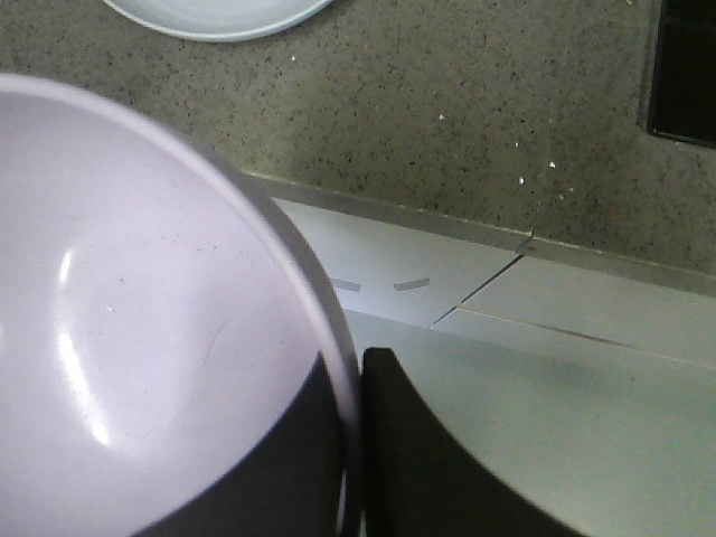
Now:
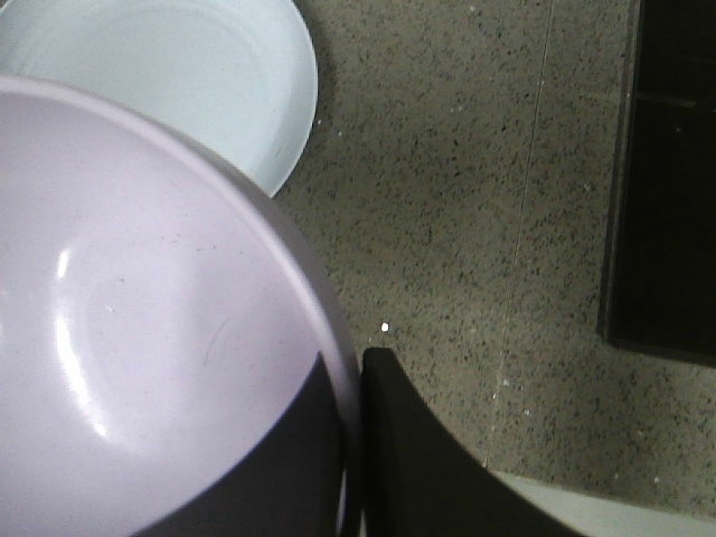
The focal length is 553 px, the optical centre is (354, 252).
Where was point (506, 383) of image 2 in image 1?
[552, 164]
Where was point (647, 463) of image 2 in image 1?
[680, 234]
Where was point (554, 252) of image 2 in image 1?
[598, 56]
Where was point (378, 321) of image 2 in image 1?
[436, 111]
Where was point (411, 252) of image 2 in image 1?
[467, 53]
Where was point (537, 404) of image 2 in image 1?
[580, 183]
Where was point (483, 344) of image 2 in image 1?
[532, 132]
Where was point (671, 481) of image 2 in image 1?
[702, 249]
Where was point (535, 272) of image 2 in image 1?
[581, 72]
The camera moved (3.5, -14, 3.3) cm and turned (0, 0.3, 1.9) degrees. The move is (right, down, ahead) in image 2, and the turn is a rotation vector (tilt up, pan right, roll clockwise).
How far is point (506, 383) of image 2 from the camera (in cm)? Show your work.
Match in image 1: (552, 164)
Lens distortion: small
Without the rotation = (552, 164) rotated by (0, -0.3, -1.9) degrees = (546, 158)
Parallax in y = 158 - 383 = -225 px
Pixels from centre = 158 - 252 = -94 px
Depth = (focal length · move down - pixels from centre · move ahead) / parallax = (553 · (-14) - (-94) · 3.3) / (-225) = (-7742 - (-310.2)) / (-225) = -7431.8 / (-225) = 33.0 cm
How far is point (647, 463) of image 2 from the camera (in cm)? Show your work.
Match in image 1: (680, 234)
Lens distortion: small
Without the rotation = (680, 234) rotated by (0, -0.3, -1.9) degrees = (675, 223)
Parallax in y = 223 - 463 = -240 px
Pixels from centre = 223 - 252 = -29 px
Depth = (focal length · move down - pixels from centre · move ahead) / parallax = (553 · (-14) - (-29) · 3.3) / (-240) = (-7742 - (-95.7)) / (-240) = -7646.3 / (-240) = 31.9 cm
